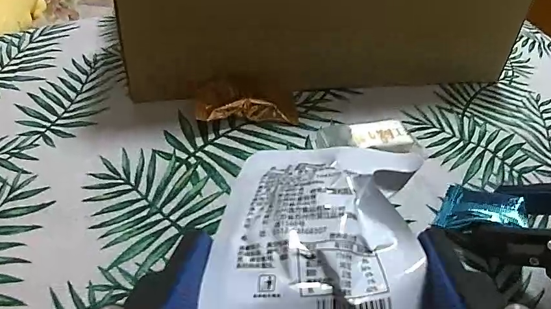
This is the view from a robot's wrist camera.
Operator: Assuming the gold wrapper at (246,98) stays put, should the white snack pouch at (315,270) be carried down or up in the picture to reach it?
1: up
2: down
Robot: 1
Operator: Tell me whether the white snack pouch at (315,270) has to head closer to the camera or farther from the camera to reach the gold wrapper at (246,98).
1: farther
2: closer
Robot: 1
